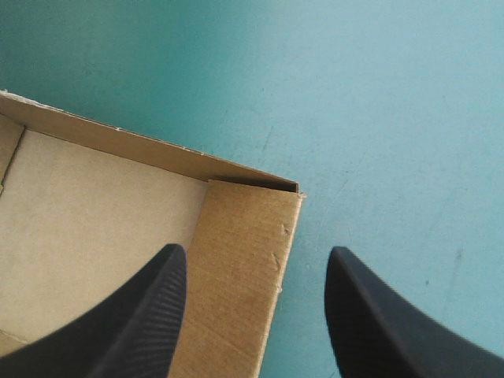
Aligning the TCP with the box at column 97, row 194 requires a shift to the left.
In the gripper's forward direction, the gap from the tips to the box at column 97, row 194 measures 22.2 cm.
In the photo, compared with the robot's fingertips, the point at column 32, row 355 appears lower.
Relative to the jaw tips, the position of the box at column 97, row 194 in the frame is higher.
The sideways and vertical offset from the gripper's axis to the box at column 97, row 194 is 14.2 cm left and 7.3 cm down.
